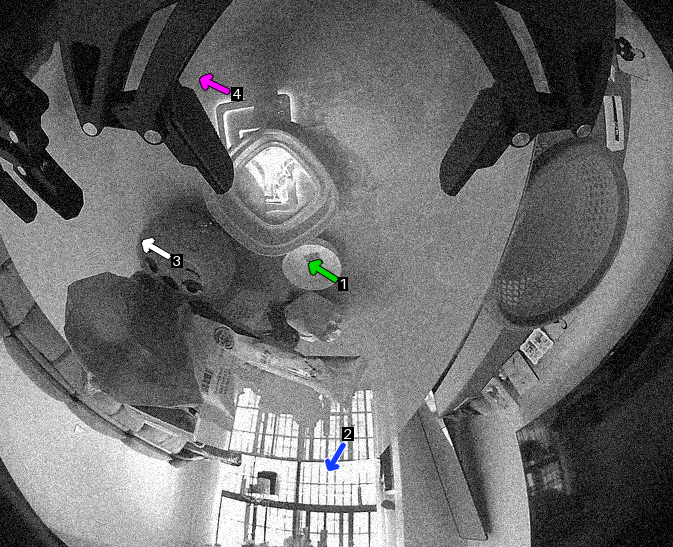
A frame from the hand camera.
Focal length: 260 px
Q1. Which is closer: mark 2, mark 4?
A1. Mark 4, it seems.

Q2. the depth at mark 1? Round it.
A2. 7 in, roughly.

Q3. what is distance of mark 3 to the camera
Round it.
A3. Roughly 5 in.

